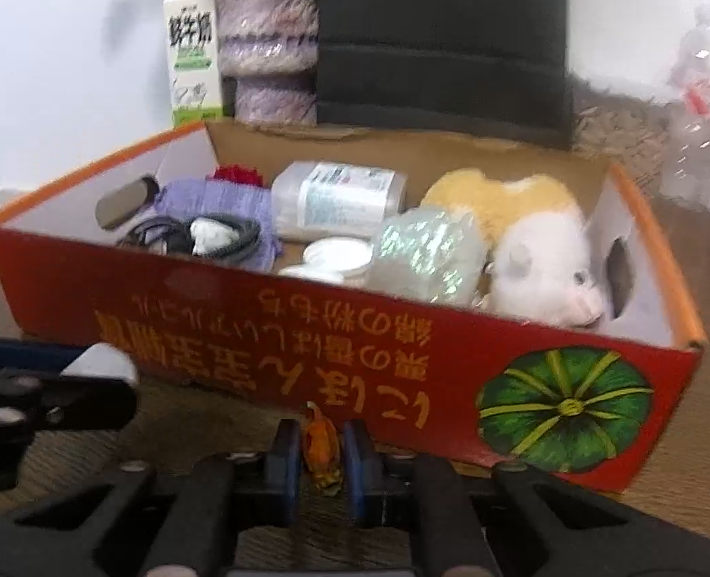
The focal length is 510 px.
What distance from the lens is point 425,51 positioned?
0.452 meters

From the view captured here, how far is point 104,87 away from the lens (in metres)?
0.776

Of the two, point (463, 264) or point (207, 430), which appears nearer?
point (207, 430)

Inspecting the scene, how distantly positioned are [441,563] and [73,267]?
0.661ft

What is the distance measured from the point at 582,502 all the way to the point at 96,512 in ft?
0.263

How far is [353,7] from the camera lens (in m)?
0.457

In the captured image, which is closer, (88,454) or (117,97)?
(88,454)

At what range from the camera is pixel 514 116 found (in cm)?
44.5

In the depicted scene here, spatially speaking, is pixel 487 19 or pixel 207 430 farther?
pixel 487 19

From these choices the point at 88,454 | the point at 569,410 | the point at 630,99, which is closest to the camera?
the point at 569,410

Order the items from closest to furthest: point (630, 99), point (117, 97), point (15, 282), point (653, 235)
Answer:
point (653, 235) < point (15, 282) < point (630, 99) < point (117, 97)

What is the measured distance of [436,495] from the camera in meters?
0.081

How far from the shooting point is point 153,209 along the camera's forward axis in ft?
1.124

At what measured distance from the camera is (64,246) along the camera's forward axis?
0.640 ft

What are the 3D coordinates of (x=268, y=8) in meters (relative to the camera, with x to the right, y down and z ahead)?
(-0.089, -0.303, 0.481)

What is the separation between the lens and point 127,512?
70 mm

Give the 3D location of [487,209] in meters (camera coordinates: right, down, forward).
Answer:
(0.079, -0.047, 0.292)

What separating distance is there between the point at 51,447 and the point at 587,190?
1.154ft

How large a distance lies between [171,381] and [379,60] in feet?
1.276

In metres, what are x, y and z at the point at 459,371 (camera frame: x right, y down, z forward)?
(0.034, 0.027, 0.160)

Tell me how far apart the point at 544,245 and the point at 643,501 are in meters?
0.135

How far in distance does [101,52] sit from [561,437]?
35.80 inches

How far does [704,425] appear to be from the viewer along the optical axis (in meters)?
0.195
